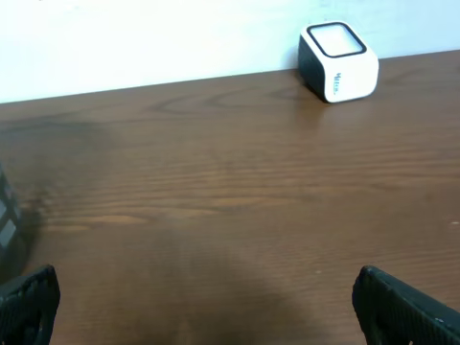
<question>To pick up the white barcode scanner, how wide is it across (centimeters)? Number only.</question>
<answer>11.9</answer>
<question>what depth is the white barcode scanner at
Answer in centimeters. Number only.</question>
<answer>45.3</answer>
